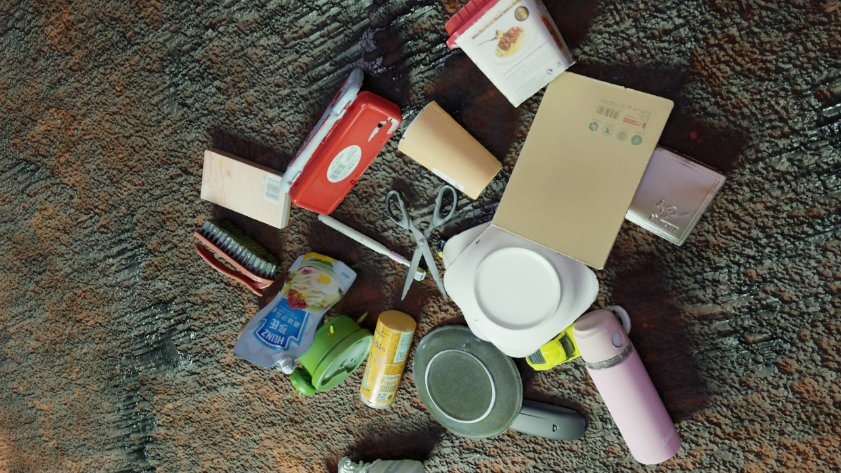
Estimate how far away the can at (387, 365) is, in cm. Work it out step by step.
Edge pixels: (400, 311), (373, 407)
Real size parallel to the image plane ≈ 15.3 cm
Apparent size = sqrt((400 - 373)^2 + (407 - 311)^2) = 100 px
Focal length ≈ 600 px
Distance from the camera = focal length * real size / apparent size = 600 * 15.3 / 100 = 91.8 cm
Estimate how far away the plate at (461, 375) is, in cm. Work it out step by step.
Edge pixels: (467, 327), (468, 437)
Real size parallel to the image plane ≈ 16.2 cm
Apparent size = sqrt((468 - 467)^2 + (437 - 327)^2) = 110 px
Distance from the camera = focal length * real size / apparent size = 600 * 16.2 / 110 = 88.4 cm
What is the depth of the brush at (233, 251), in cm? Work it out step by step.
Edge pixels: (200, 228), (271, 284)
Real size parallel to the image plane ≈ 14.8 cm
Apparent size = sqrt((271 - 200)^2 + (284 - 228)^2) = 90 px
Distance from the camera = focal length * real size / apparent size = 600 * 14.8 / 90 = 98.7 cm
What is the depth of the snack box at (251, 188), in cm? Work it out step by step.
Edge pixels: (202, 172), (290, 204)
Real size parallel to the image plane ≈ 14.9 cm
Apparent size = sqrt((290 - 202)^2 + (204 - 172)^2) = 94 px
Distance from the camera = focal length * real size / apparent size = 600 * 14.9 / 94 = 95.1 cm
